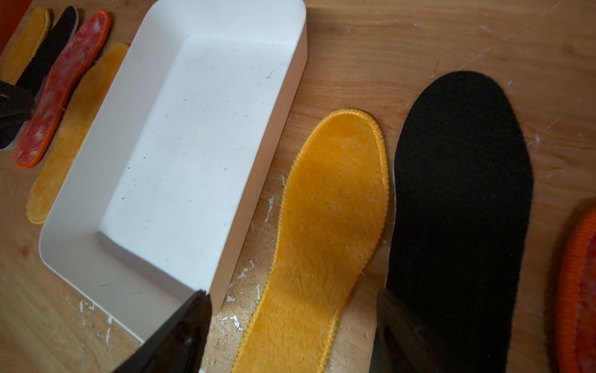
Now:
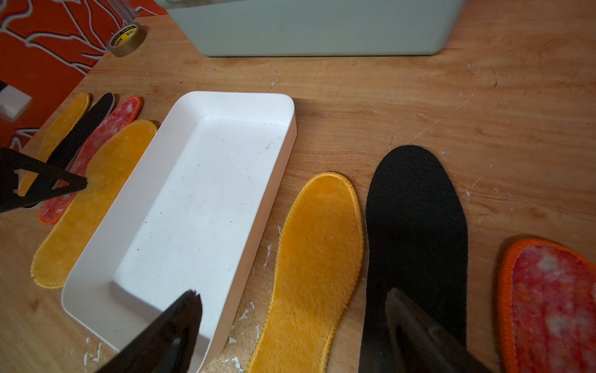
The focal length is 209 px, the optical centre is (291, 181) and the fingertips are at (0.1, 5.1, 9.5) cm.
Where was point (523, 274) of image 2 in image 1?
out of view
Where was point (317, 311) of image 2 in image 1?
[327, 276]
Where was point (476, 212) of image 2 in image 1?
[545, 164]
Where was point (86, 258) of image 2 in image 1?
[61, 208]
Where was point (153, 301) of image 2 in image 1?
[143, 254]
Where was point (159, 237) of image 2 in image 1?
[144, 184]
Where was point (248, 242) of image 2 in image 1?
[245, 194]
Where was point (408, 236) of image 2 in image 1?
[448, 193]
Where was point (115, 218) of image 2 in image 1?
[89, 161]
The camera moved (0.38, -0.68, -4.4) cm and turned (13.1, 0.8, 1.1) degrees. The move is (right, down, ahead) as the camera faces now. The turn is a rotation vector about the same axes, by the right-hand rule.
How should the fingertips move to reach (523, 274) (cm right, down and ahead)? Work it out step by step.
Same point in image 1: out of view, so can't triangulate
Depth by eye ≈ 15.2 cm
Right of the camera ≈ 16.9 cm
Down from the camera ≈ 6.3 cm
Offset = (right, down, depth) - fingertips = (16.9, 6.3, 15.2) - (0.1, 5.1, 9.5) = (16.8, 1.2, 5.7) cm
Between the fingers? no
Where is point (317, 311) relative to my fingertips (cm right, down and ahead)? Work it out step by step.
Same point in image 1: (327, 276)
Lens distortion: small, but non-square pixels can throw off triangulation
Depth by eye ≈ 18.2 cm
Right of the camera ≈ 2.2 cm
Down from the camera ≈ 10.5 cm
Offset = (right, down, depth) - fingertips = (2.2, 10.5, 18.2) - (0.1, 5.1, 9.5) = (2.1, 5.4, 8.7) cm
Between the fingers? no
